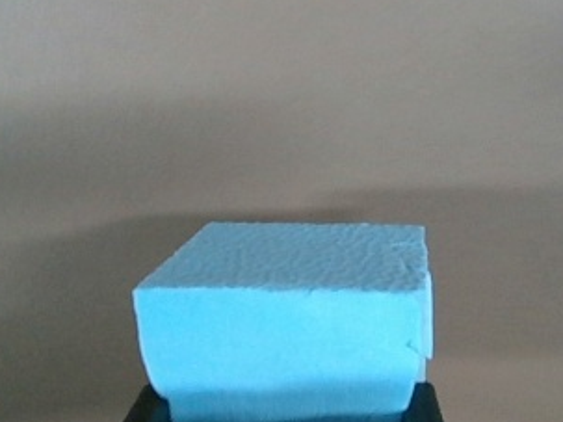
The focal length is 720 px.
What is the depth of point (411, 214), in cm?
25.2
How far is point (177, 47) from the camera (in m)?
0.24
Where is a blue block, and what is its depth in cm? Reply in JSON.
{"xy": [287, 333], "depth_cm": 13.4}
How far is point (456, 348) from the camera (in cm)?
26.1
